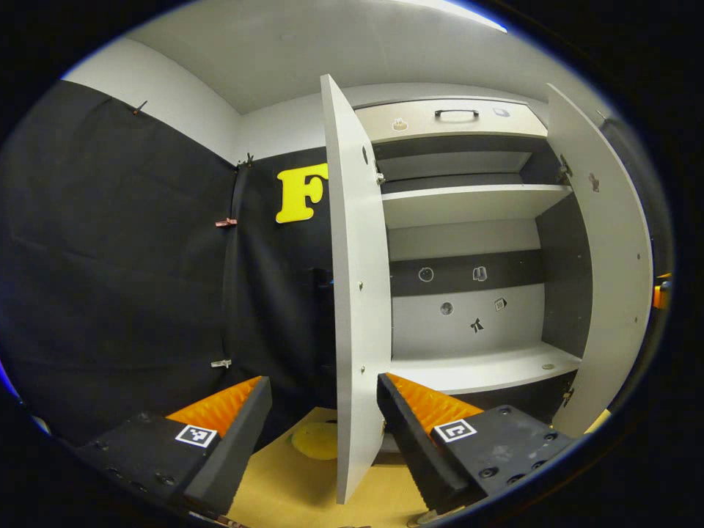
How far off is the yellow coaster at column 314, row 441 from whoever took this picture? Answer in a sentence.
Along the camera's viewing axis, the yellow coaster at column 314, row 441 is 0.510 m out.

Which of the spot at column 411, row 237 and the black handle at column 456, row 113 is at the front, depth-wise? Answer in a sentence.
Between the spot at column 411, row 237 and the black handle at column 456, row 113, the lens is nearest to the black handle at column 456, row 113.

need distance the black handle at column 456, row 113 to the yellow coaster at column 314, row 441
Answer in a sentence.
The 3D distance between the black handle at column 456, row 113 and the yellow coaster at column 314, row 441 comes to 1.077 m.

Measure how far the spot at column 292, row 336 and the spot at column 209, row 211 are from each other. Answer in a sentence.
The spot at column 209, row 211 lies at a distance from the spot at column 292, row 336 of about 0.744 m.

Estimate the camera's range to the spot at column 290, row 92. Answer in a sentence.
From the lens, the spot at column 290, row 92 is about 1.415 m away.

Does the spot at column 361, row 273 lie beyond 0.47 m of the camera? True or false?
False

